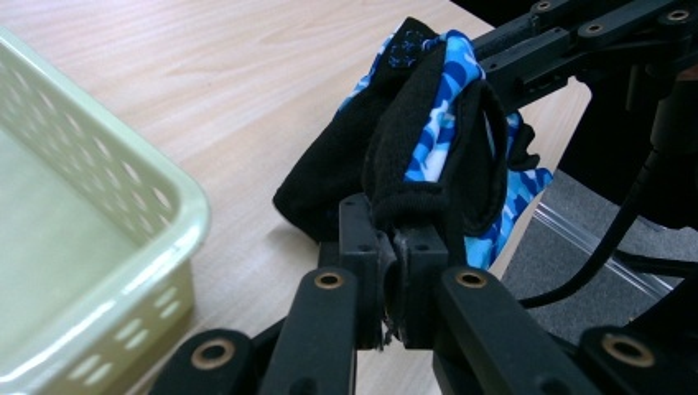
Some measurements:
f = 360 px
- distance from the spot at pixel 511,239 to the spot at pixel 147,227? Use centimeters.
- Just about 21.6 cm.
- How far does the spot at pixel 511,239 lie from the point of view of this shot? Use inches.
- Roughly 9.5 in.
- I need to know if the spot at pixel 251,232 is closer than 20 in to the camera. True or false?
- True
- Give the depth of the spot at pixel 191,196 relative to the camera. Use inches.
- About 4.2 in from the camera.
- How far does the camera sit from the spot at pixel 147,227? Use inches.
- Roughly 5.7 in.
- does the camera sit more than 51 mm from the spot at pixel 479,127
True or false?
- True
